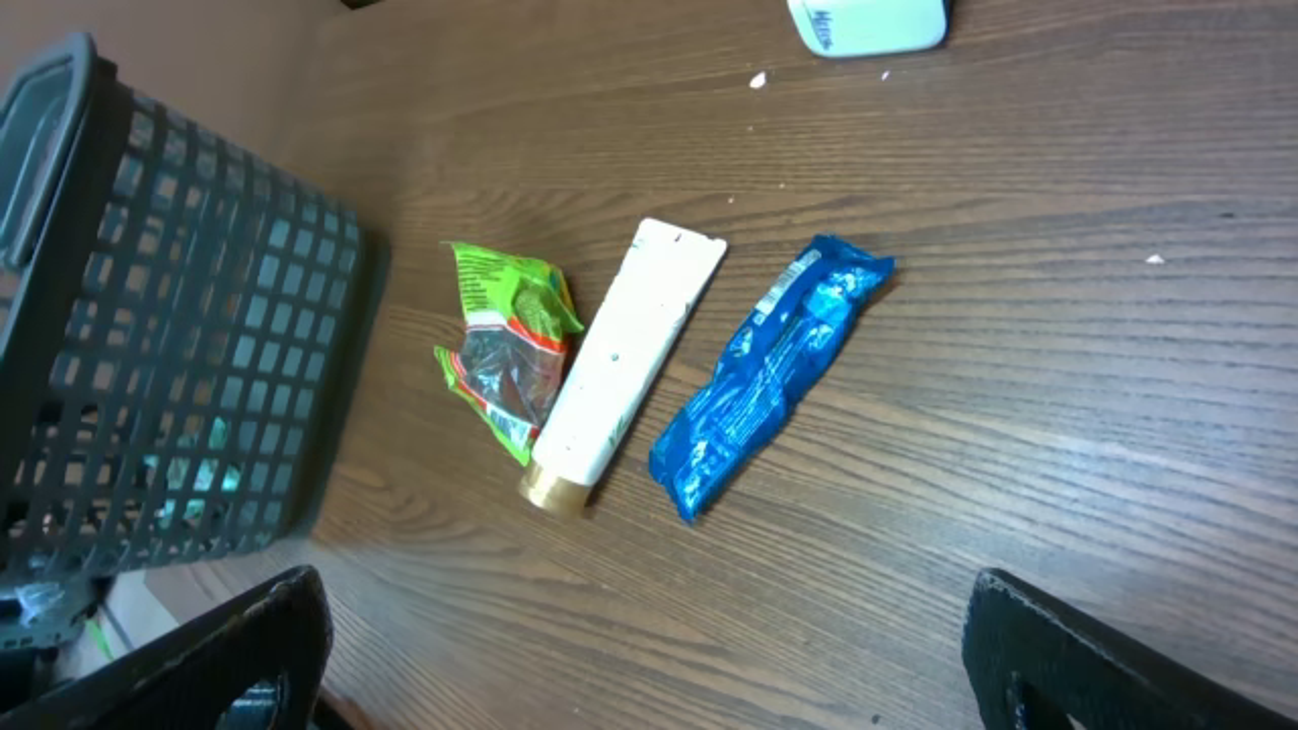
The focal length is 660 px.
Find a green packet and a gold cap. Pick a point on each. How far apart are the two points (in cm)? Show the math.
Green packet: pixel (501, 374), depth: about 49.4 cm
Gold cap: pixel (552, 493), depth: about 44.0 cm
Difference across the image: about 9.1 cm
Depth difference = 49.4 - 44.0 = 5.4 cm
Total distance = sqrt(difference across the image^2 + depth difference^2) = sqrt(9.1^2 + 5.4^2) = 10.6 cm
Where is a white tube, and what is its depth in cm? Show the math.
Position in the image: (674, 256)
Edges: (546, 509), (686, 230)
Size in the image = sqrt((686 - 546)^2 + (509 - 230)^2) = 312 px
Real size: about 21.4 cm
Depth = focal length * real size / size in the image = 660 * 21.4 / 312 = 45.3 cm
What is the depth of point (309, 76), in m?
0.914
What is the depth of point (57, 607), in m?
2.811
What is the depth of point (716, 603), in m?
0.398
